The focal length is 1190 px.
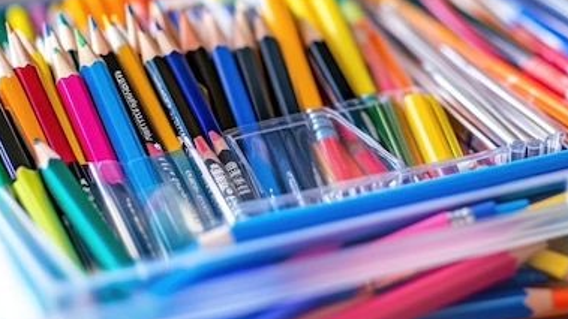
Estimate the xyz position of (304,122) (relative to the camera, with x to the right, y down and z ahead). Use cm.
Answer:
(1, -2, 62)

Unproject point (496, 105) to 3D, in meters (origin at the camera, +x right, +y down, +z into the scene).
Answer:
(0.12, -0.03, 0.64)

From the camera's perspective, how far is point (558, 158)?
0.57m

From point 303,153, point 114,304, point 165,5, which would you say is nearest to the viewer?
point 114,304

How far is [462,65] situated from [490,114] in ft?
0.22

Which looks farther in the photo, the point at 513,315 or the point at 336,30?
the point at 336,30

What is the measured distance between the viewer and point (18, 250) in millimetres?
492

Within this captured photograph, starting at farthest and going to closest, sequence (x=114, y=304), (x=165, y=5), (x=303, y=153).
(x=165, y=5) > (x=303, y=153) > (x=114, y=304)

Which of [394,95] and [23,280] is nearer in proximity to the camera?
[23,280]

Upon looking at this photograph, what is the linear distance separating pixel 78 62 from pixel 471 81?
8.6 inches

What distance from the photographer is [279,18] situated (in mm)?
689

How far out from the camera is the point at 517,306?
545mm

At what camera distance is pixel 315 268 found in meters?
0.50

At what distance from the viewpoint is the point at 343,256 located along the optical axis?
50 cm

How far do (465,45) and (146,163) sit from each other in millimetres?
233

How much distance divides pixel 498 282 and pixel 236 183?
13cm

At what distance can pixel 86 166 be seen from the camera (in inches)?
22.8

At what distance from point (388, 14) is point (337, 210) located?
258mm

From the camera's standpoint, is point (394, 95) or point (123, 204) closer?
point (123, 204)

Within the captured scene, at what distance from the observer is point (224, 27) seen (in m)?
0.69

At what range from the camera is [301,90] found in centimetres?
65

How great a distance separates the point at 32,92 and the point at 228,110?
100 mm

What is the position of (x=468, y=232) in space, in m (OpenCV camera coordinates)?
(0.08, 0.03, 0.52)
